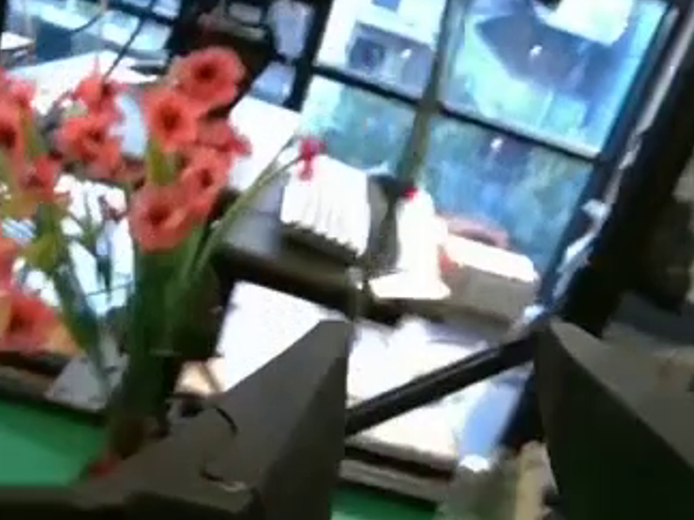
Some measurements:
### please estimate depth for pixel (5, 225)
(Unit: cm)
~34.3 centimeters.

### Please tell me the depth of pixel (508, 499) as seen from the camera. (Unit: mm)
~645 millimeters.

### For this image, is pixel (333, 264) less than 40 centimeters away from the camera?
No.

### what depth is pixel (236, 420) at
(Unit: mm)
~73 millimeters.

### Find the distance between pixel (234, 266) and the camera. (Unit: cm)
~97.1 centimeters.

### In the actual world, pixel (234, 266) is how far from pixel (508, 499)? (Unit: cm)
~49.5 centimeters.

